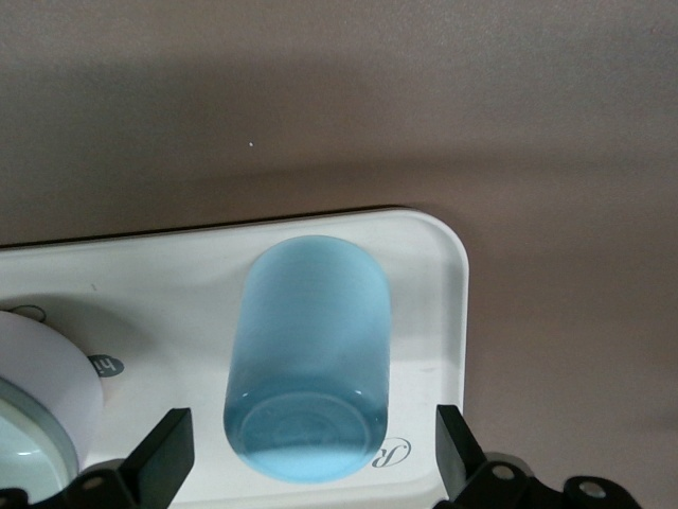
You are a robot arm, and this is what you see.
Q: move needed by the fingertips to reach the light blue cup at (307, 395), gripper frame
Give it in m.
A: left: 0.000, up: 0.023, back: 0.034
